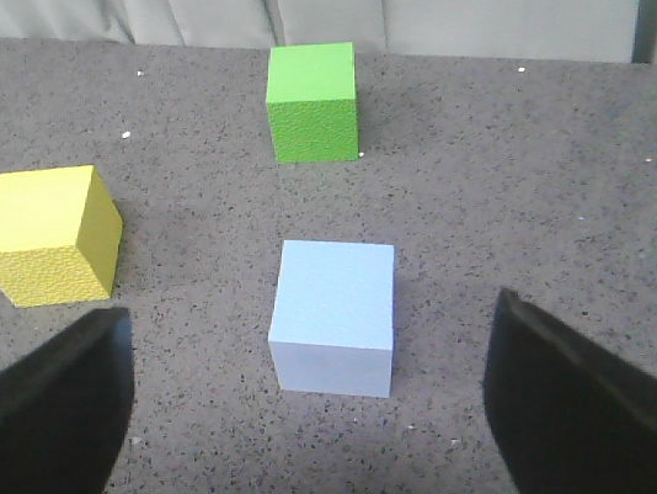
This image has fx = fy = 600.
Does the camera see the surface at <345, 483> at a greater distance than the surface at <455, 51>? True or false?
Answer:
false
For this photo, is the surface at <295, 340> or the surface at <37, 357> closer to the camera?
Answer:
The surface at <37, 357> is nearer the lens.
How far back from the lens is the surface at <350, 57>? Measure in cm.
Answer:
That's 41.7 cm.
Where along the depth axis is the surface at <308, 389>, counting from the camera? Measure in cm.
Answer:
Its depth is about 34.0 cm.
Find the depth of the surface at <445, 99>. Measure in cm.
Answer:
Depth: 47.5 cm.
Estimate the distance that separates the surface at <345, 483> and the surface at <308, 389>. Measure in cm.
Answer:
Roughly 5.1 cm in a straight line.
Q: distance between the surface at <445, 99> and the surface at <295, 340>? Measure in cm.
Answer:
They're about 26.7 cm apart.
